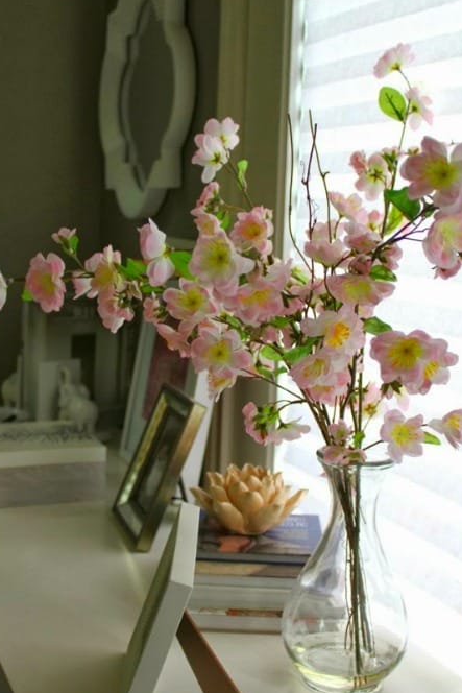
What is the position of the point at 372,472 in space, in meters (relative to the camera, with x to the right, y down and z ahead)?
(0.14, 0.12, 0.96)

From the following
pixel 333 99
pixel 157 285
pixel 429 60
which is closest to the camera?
pixel 157 285

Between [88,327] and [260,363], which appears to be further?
[88,327]

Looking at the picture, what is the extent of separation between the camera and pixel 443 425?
2.84 ft

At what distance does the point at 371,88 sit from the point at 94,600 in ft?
2.49

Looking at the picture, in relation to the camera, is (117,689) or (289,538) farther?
(289,538)

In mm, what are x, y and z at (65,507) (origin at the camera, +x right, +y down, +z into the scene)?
(-268, 261, 1601)

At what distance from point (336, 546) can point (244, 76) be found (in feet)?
2.93

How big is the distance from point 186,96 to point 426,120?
104 cm

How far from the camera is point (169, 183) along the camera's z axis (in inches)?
76.0

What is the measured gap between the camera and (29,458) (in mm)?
1603

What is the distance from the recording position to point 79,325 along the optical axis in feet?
6.82

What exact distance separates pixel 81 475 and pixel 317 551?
692 mm

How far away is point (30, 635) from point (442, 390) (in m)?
0.56

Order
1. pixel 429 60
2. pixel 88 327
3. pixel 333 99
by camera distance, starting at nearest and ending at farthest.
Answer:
pixel 429 60
pixel 333 99
pixel 88 327

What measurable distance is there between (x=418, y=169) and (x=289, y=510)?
64 centimetres

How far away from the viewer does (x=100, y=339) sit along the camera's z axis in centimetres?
211

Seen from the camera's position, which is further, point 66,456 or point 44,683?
point 66,456

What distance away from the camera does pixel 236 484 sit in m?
1.26

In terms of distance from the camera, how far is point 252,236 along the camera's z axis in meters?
0.85

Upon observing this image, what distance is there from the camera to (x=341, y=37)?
1393 mm

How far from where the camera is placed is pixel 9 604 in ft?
3.99

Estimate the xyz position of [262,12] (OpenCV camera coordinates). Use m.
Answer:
(0.05, -0.52, 1.55)
